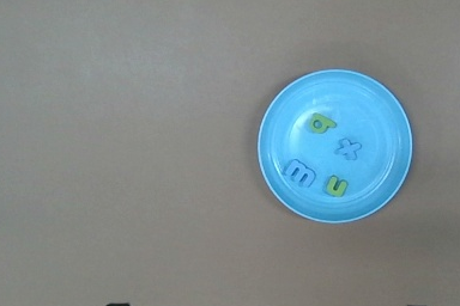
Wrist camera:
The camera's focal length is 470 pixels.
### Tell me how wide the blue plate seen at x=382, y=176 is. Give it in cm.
20.0

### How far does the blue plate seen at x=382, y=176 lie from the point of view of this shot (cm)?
62.0

